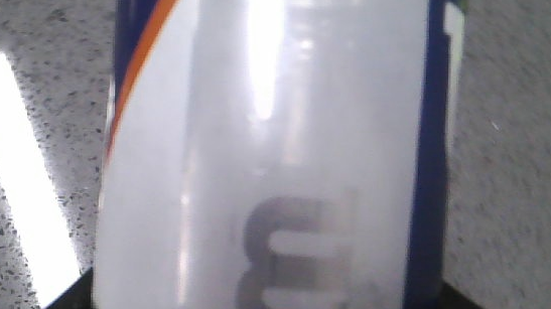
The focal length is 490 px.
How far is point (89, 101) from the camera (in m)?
0.245
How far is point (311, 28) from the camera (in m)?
0.069
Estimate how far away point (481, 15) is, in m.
0.282
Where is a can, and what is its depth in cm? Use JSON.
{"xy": [271, 217], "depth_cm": 6.9}
